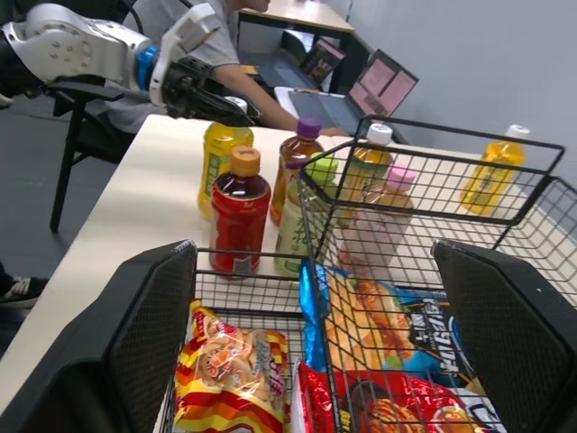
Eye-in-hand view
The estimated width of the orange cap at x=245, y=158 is 3 centimetres.
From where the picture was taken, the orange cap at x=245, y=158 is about 33 centimetres away.
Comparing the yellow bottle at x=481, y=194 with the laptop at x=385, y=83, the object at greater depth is the laptop.
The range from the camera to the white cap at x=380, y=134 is 44 centimetres.
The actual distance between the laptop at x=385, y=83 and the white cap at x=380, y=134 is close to 83 centimetres.
